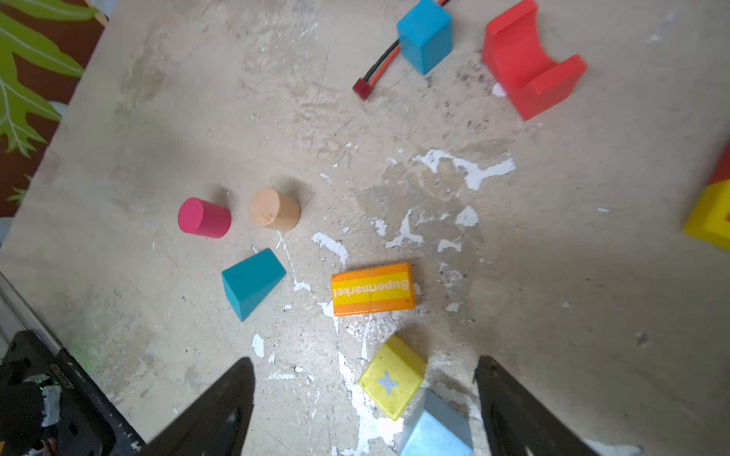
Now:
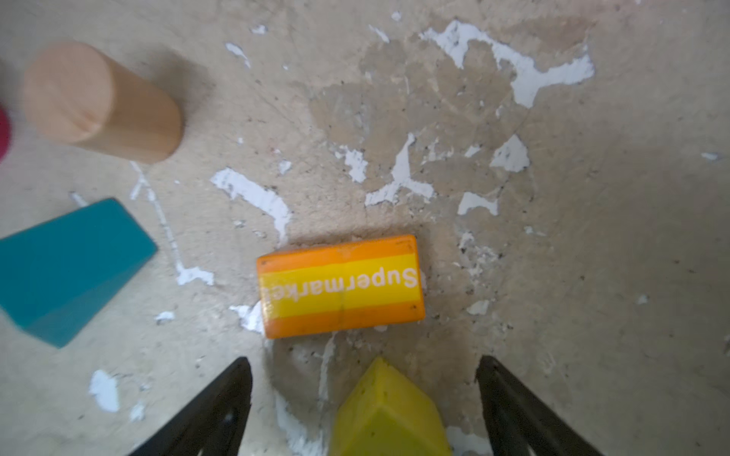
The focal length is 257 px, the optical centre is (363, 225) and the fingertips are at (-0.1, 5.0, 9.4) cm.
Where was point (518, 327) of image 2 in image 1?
[479, 320]
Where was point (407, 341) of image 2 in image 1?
[411, 326]
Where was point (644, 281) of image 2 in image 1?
[565, 292]
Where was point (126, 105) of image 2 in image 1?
[282, 208]
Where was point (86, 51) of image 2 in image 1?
[270, 190]
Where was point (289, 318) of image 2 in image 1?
[345, 305]
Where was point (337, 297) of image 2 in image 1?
[368, 294]
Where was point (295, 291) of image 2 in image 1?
[348, 291]
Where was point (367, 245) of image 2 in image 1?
[384, 268]
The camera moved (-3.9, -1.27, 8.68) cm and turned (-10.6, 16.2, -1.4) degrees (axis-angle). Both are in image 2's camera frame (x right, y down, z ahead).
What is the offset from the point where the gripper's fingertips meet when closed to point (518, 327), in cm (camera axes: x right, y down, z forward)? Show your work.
Match in image 1: (479, 320)
Lens distortion: small
With the camera's turn undone = (479, 320) rotated by (10.6, -16.2, 1.4) degrees = (395, 265)
Disparity in x = 395 - 518 = -123 px
Pixels from centre = 395 - 363 = 32 px
Depth = (focal length * move right - pixels from centre * move ahead) / disparity = (257 * (-3.9) - 32 * 8.68) / (-123) = (-1002.3 - 277.76) / (-123) = -1280.06 / (-123) = 10.4 cm
Right of the camera: about 6.3 cm
Down from the camera: about 3.9 cm
From the fingertips = (right, down, depth) - fingertips = (6.3, 3.9, 10.4) - (-0.1, 5.0, 9.4) = (6.4, -1.1, 1.0) cm
Between the fingers? no
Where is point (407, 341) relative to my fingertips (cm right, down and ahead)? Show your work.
Match in image 1: (411, 326)
Lens distortion: small
With the camera's turn undone = (411, 326) rotated by (10.6, -16.2, 1.4) degrees = (335, 273)
Disparity in x = 335 - 407 = -72 px
Pixels from centre = 335 - 363 = -28 px
Depth = (focal length * move right - pixels from centre * move ahead) / disparity = (257 * (-3.9) - (-28) * 8.68) / (-72) = (-1002.3 - (-243.04)) / (-72) = -759.26 / (-72) = 10.5 cm
Right of the camera: about 1.8 cm
Down from the camera: about 4.4 cm
From the fingertips = (right, down, depth) - fingertips = (1.8, 4.4, 10.5) - (-0.1, 5.0, 9.4) = (1.9, -0.6, 1.1) cm
Between the fingers? maybe
